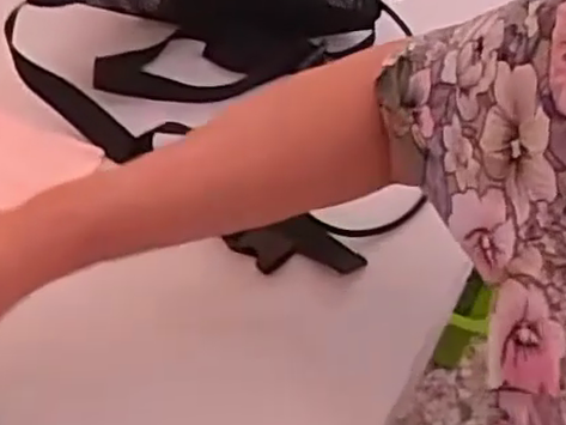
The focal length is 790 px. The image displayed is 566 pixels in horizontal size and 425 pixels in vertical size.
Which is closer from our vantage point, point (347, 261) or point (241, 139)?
point (241, 139)

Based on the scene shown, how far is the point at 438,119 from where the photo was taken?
359mm

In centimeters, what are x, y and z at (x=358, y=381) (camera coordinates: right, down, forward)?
(4.6, 10.2, 48.9)

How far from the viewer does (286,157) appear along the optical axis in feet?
1.34

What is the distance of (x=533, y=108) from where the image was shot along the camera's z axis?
30.2 cm

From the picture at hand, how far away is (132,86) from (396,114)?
0.30 meters

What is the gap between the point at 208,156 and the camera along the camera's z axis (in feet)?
1.32

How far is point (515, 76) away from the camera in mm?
313

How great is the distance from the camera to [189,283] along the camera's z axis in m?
0.51

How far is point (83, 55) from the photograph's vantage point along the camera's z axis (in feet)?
2.26

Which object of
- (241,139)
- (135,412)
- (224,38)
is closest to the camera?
(241,139)

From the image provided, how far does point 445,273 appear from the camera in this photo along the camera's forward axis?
19.97 inches

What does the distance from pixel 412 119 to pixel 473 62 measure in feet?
0.15

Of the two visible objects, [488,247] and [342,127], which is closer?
[488,247]

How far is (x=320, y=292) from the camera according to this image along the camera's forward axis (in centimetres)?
50.5

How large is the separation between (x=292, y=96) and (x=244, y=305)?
0.507 feet

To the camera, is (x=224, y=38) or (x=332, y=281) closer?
(x=332, y=281)

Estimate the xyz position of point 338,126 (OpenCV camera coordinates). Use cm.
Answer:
(2.9, -4.5, 40.8)

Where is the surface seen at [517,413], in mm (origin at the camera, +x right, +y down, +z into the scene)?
(94, 80, 316)

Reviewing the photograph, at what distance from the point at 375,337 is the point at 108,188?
19.5 cm

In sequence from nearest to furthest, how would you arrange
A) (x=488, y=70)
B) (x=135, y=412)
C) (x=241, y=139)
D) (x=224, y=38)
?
(x=488, y=70) → (x=241, y=139) → (x=135, y=412) → (x=224, y=38)

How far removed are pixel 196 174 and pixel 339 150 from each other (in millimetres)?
74
